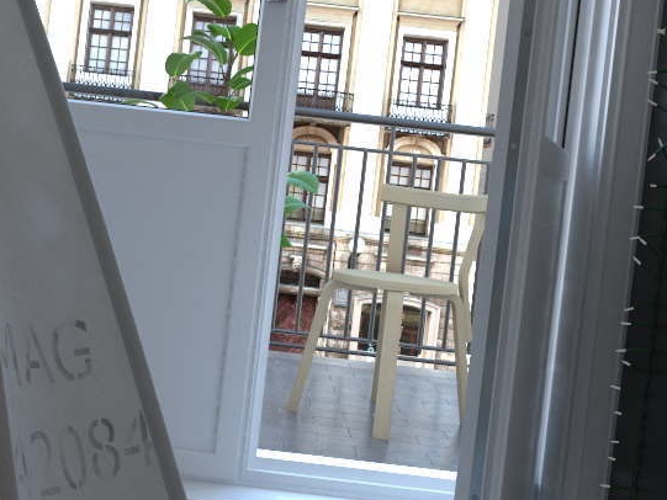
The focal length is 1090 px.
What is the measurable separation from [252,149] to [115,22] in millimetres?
397

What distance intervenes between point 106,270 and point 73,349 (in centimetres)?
12

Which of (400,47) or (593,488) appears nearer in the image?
(593,488)

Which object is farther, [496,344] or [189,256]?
[189,256]

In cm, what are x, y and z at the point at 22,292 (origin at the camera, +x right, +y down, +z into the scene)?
(-40, 6, 139)

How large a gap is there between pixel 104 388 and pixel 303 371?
6.02 feet

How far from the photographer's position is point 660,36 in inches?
84.4

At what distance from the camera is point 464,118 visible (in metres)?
24.6

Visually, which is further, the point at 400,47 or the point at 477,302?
the point at 400,47

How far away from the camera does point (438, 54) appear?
81.2ft

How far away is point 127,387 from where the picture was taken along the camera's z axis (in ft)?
4.97

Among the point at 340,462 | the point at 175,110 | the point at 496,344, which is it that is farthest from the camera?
the point at 340,462

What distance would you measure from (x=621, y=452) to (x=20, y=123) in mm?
1300

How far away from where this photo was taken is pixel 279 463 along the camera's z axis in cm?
237

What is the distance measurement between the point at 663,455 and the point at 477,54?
76.3 feet

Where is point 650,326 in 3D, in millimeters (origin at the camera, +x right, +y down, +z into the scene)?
(566, 136, 2035)

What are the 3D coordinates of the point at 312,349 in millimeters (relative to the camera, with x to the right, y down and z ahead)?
(-65, 296, 3298)

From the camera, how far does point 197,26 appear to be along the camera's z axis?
7.47 ft

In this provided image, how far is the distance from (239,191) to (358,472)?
654 mm

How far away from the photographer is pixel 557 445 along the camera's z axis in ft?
7.38

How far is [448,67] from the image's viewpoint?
80.7ft

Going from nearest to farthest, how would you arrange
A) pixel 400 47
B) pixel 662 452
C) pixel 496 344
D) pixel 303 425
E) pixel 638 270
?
pixel 496 344, pixel 662 452, pixel 638 270, pixel 303 425, pixel 400 47

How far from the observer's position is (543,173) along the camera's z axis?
1.88 metres
